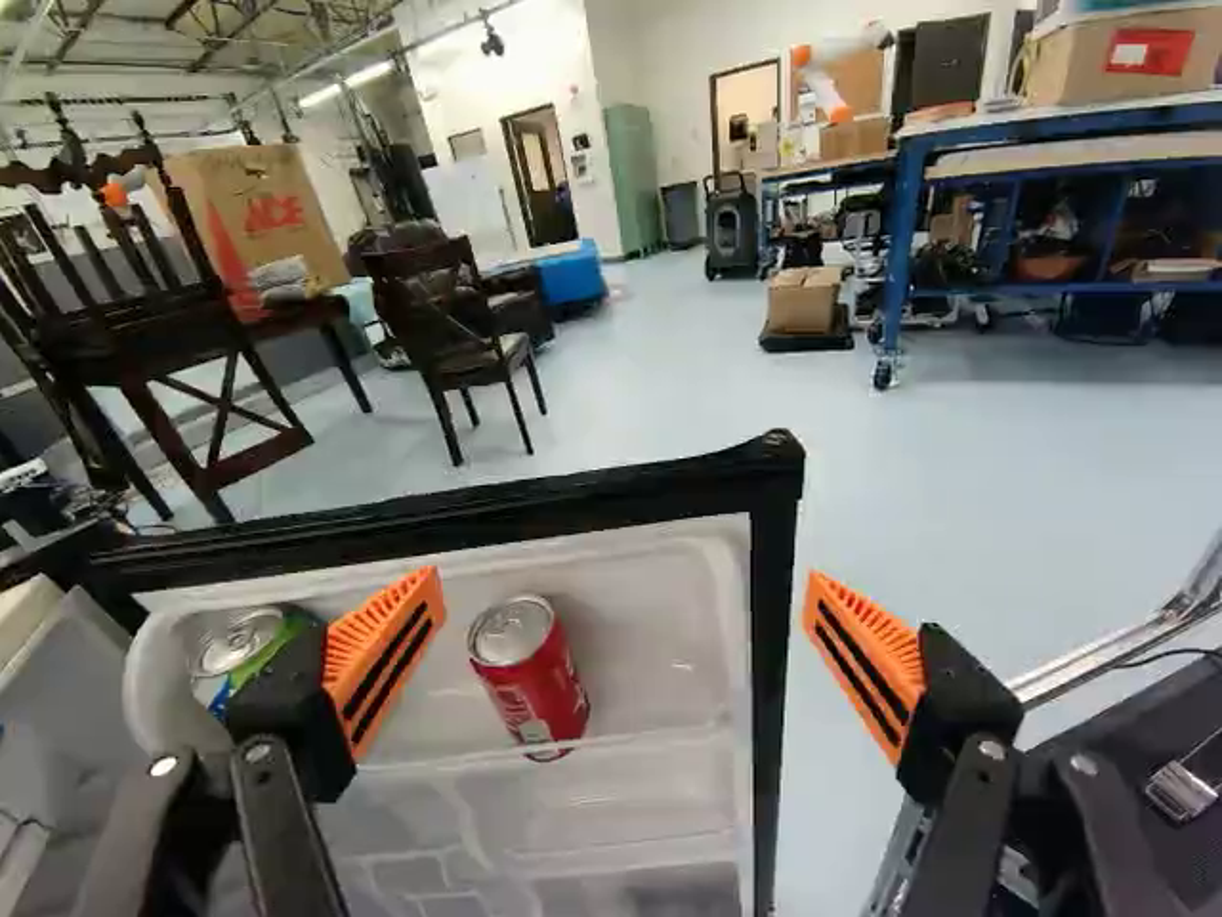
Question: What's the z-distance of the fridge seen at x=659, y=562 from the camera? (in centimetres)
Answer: 28.7 cm

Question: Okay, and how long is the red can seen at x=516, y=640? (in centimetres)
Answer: 9.1 cm

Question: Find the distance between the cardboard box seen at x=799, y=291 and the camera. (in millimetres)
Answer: 2762 mm

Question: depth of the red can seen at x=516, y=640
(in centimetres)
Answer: 26.9 cm

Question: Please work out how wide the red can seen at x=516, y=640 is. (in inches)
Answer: 2.0 in

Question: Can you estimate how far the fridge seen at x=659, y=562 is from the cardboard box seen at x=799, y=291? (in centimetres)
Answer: 292.1 cm

